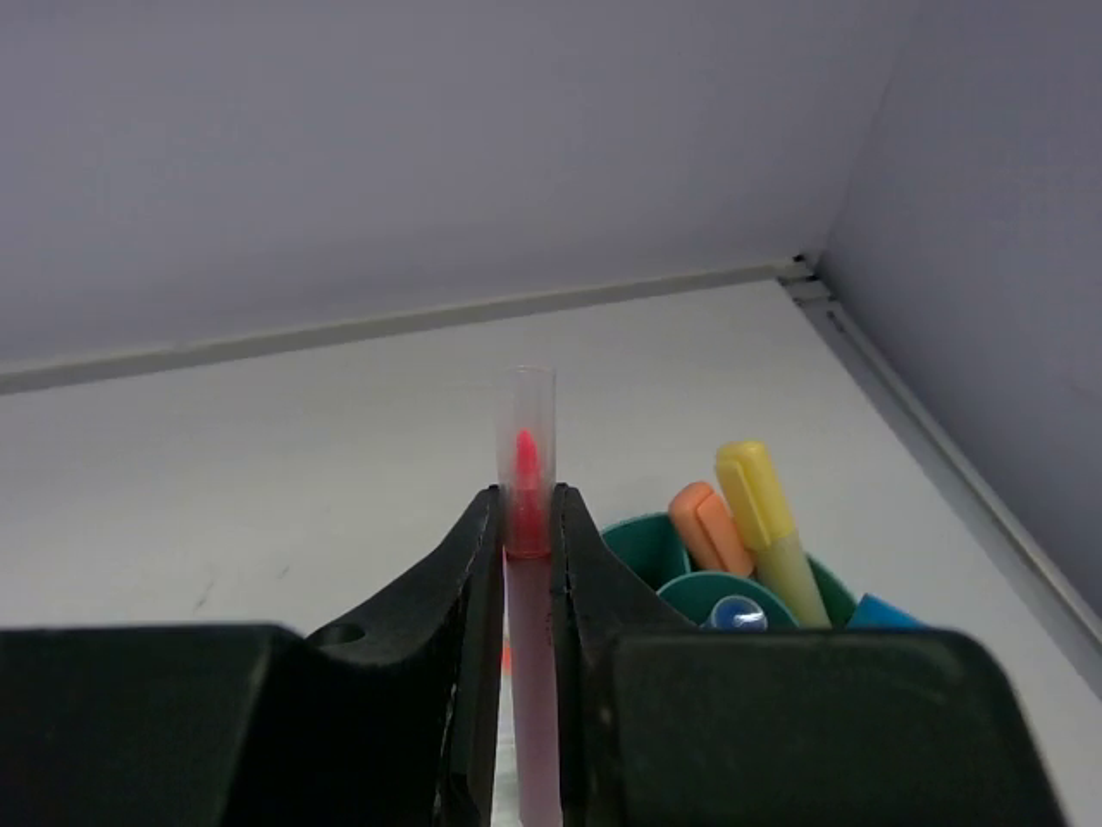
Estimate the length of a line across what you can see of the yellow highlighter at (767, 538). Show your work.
Actual size ≈ 2.0 cm
Edge pixels: (749, 545), (795, 529)
Size in the image = √((795 − 749)² + (545 − 529)²) = 49 px
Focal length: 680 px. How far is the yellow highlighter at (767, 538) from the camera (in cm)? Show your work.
Distance from the camera = focal length × actual size ÷ size in the image = 680 × 2.0 ÷ 49 = 27.8 cm
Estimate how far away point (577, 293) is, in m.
0.57
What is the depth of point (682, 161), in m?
0.52
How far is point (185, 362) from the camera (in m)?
0.50
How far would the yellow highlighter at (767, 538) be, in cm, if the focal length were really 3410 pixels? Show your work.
Distance from the camera = focal length × actual size ÷ size in the image = 3410 × 2.0 ÷ 49 = 139.2 cm
